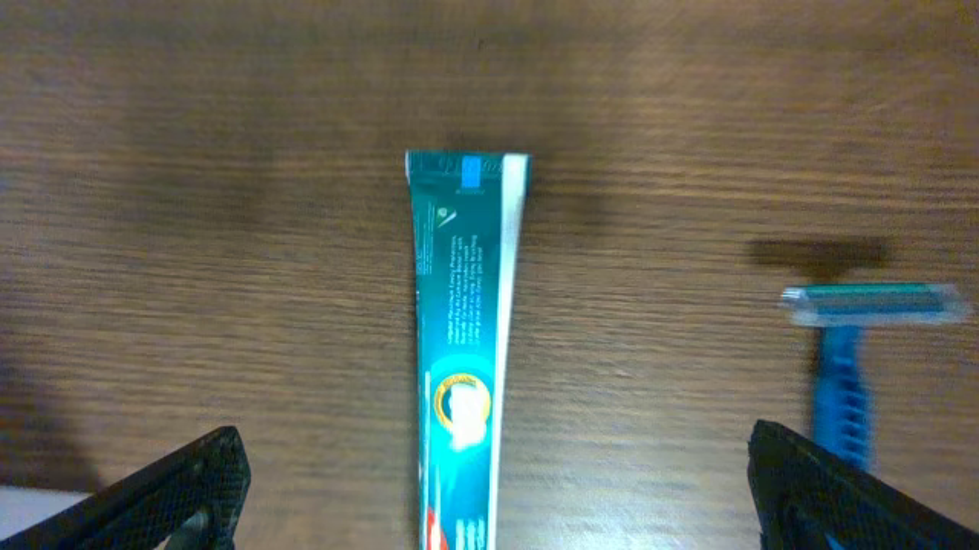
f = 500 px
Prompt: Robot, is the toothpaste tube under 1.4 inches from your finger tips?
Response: no

